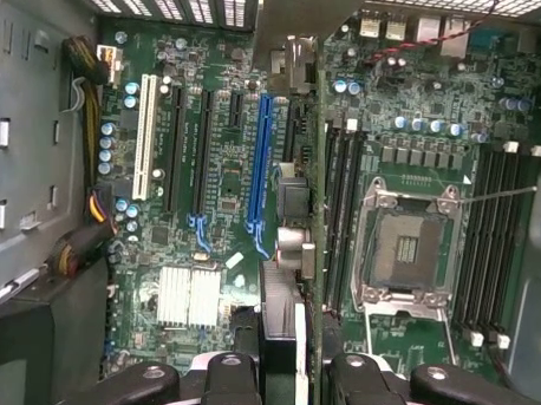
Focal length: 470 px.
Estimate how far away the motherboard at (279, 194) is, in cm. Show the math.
True size ≈ 30.7 cm
Edge pixels: (112, 193), (529, 197)
Apparent size = sqrt((529 - 112)^2 + (197 - 193)^2) = 417 px
Distance = focal length * true size / apparent size = 470 * 30.7 / 417 = 34.6 cm
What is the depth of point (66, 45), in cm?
25.7
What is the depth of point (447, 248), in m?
0.348
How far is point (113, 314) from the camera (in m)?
0.346
